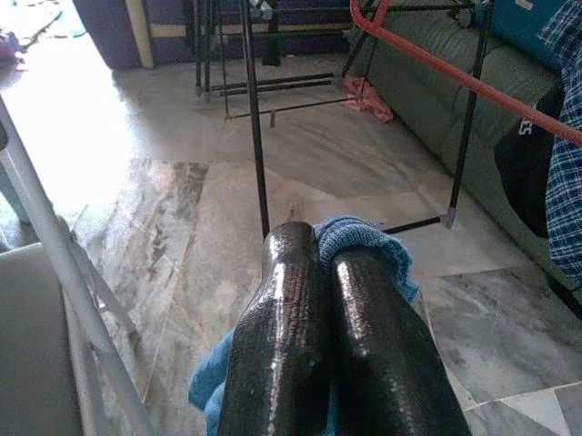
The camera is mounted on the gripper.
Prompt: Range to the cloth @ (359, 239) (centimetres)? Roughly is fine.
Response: about 8 cm

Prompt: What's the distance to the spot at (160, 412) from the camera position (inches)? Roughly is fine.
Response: about 26 in

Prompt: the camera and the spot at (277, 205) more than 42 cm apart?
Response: yes

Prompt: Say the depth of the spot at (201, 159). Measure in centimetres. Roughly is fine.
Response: about 111 cm

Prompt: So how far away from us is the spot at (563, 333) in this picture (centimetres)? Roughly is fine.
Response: about 86 cm

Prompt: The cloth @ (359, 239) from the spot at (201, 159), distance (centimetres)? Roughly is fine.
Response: about 108 cm

